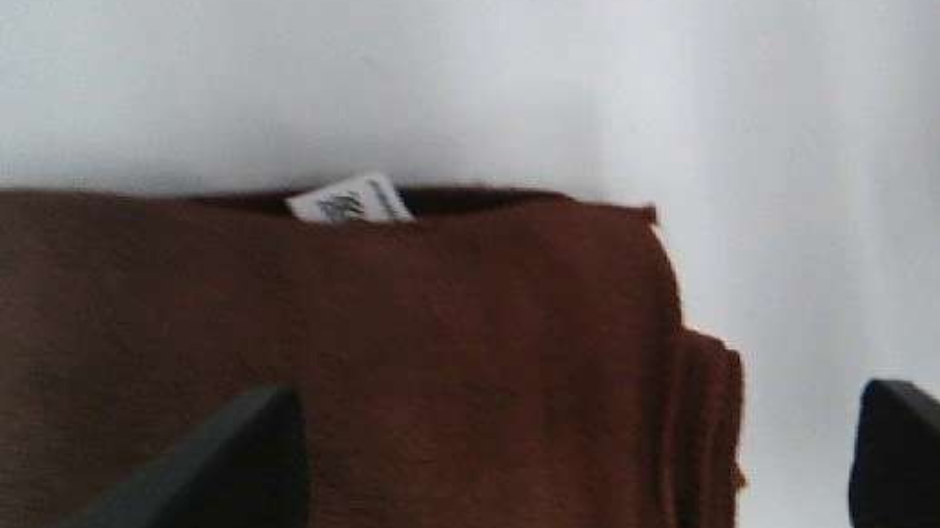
Question: Tell me which way, left or right, the TCP should go for the cloth at (x=520, y=417).
Answer: The lateral correction needed for the cloth at (x=520, y=417) is to the left.

Question: How far is the cloth at (x=520, y=417) beyond where the jaws currently end, along the gripper axis?
Answer: Along the tool axis, the cloth at (x=520, y=417) sits beyond the tool tip by 0.085 m.

